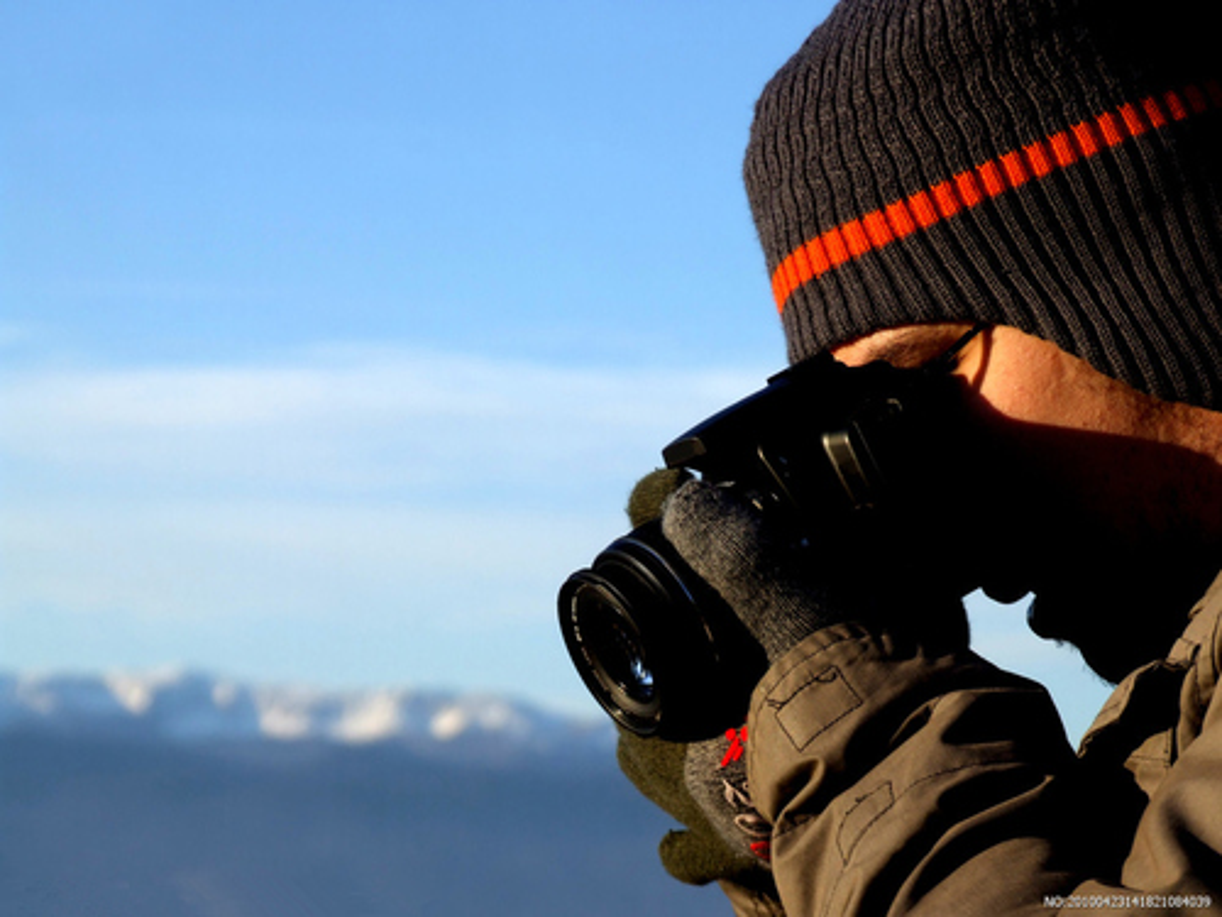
Is the camera lens at [656, 641]'s width bigger than 0.03 meters? Write 1 for yes and 0 for no.
1

Determine the length of the camera at [812, 497]. I need it in metres.
It's 0.157 meters long.

Distance from the camera at [812, 497] to the camera lens at [656, 641] in metres?
Estimated: 0.072 meters.

